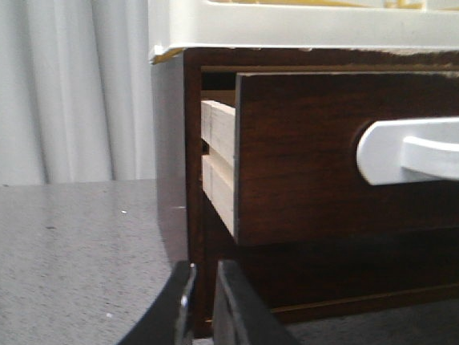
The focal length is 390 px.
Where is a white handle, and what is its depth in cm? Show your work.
Location: (412, 152)
Opposite edges: (408, 119), (411, 181)
Size in the image = √((411 − 408)² + (181 − 119)²) = 62 px
Actual size ≈ 2.9 cm
Depth = focal length × actual size / size in the image = 390 × 2.9 / 62 = 18.2 cm
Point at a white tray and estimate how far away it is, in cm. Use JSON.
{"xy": [287, 24], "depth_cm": 27.1}
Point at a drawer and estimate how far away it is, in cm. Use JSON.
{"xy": [304, 192], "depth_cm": 18.7}
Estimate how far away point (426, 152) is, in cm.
17.4
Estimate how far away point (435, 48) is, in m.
0.29
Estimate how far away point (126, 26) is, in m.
0.76
